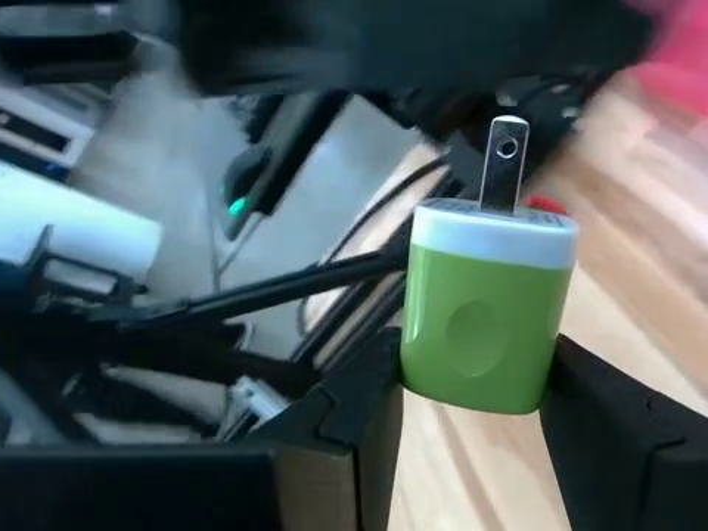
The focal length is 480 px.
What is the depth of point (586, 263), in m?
0.400
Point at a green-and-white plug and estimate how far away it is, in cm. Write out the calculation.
Position in the image: (487, 301)
Edge pixels: (409, 250), (570, 274)
Span in pixels = sqrt((570 - 409)^2 + (274 - 250)^2) = 163 px
Actual span ≈ 2.8 cm
Distance = focal length * actual span / span in pixels = 480 * 2.8 / 163 = 8.2 cm
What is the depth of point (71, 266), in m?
3.599
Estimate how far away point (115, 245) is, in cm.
372.4
